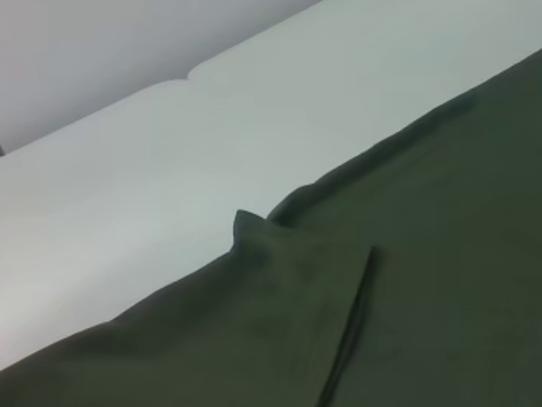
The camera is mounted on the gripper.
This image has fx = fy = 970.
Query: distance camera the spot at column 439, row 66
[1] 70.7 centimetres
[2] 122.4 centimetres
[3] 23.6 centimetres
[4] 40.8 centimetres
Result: [1]
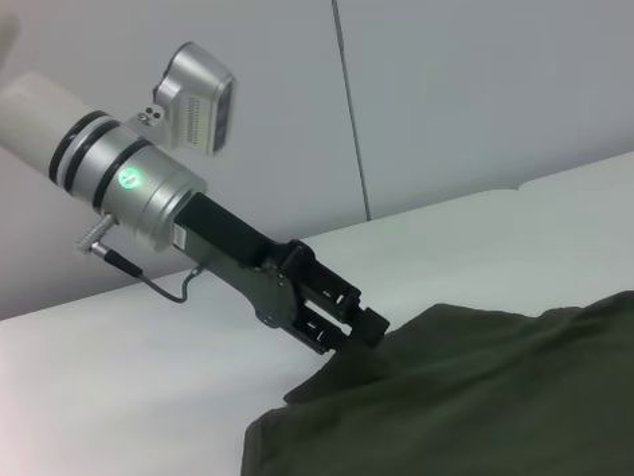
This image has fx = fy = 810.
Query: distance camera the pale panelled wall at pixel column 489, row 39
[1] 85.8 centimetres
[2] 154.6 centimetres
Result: [1]
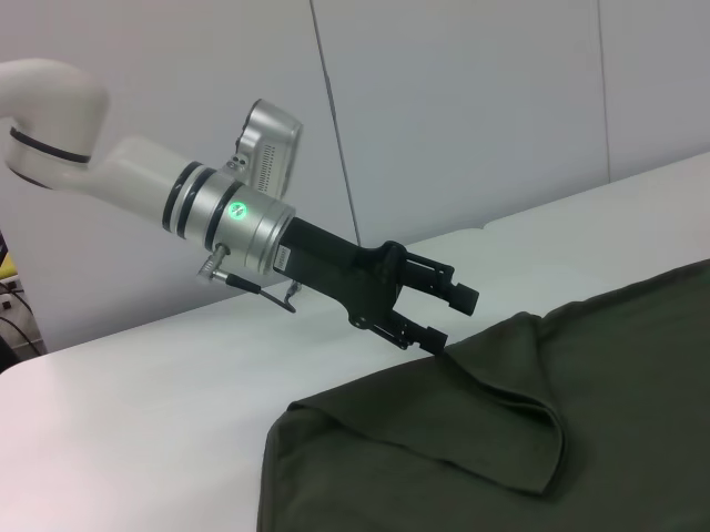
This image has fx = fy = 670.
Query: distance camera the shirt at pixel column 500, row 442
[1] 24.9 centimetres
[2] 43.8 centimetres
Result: [2]
